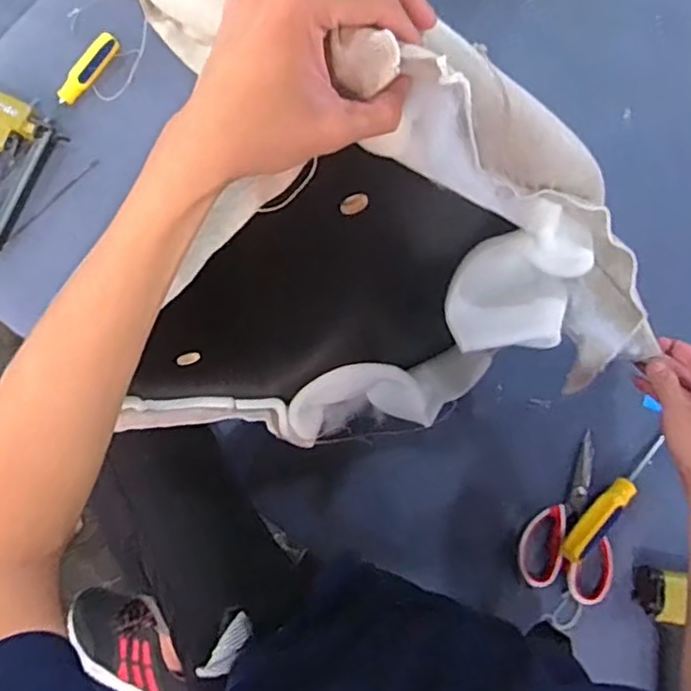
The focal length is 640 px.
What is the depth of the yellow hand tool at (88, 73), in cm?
89.0
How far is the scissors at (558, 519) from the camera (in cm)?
75.1
